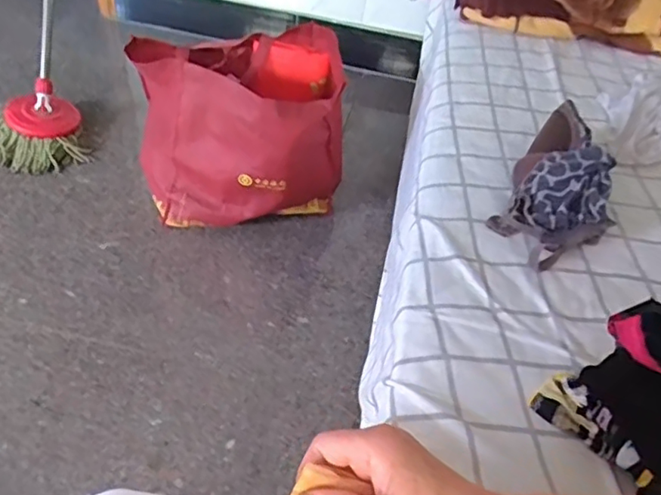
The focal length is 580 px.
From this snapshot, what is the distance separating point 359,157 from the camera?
4.799 feet

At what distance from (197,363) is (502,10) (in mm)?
900

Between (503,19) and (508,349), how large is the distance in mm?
822

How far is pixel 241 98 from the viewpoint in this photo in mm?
1029

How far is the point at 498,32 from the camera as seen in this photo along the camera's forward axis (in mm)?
1153

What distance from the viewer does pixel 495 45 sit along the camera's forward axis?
111.3cm

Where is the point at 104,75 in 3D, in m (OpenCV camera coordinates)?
(-0.725, -0.552, 1.848)

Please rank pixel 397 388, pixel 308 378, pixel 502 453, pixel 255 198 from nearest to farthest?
1. pixel 502 453
2. pixel 397 388
3. pixel 308 378
4. pixel 255 198

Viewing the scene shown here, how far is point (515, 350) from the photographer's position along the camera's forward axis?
57.1cm

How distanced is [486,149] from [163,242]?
697 millimetres

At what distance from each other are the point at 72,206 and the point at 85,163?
0.161 m

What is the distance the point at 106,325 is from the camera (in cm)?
102.7

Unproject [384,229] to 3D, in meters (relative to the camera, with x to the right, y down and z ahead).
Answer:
(0.119, -0.041, 1.275)

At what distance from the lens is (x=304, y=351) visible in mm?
1024

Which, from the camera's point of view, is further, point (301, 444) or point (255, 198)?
point (255, 198)

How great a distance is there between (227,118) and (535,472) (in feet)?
2.637

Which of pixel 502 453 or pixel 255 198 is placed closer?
pixel 502 453

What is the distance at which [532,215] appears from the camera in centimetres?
68.5

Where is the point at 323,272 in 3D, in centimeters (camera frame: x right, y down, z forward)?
(-1.4, 5.1, 118.7)

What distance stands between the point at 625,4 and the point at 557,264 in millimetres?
779

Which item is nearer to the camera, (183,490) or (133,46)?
(183,490)

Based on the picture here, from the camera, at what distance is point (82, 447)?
0.858 m

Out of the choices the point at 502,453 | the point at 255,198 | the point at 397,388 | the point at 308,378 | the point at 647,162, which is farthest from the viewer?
the point at 255,198
